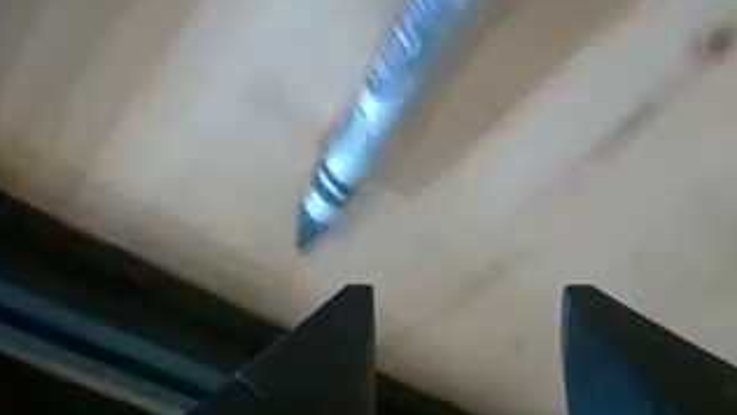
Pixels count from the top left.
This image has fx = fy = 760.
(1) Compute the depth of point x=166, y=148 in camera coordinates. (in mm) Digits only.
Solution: 149
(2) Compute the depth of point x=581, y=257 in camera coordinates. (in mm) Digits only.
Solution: 168
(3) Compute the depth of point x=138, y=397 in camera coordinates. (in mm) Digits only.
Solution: 176
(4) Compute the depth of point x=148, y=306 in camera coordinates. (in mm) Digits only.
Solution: 168
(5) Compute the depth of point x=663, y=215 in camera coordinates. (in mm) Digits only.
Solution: 159
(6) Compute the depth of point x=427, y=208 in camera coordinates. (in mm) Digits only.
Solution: 159
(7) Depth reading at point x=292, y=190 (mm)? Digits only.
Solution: 156
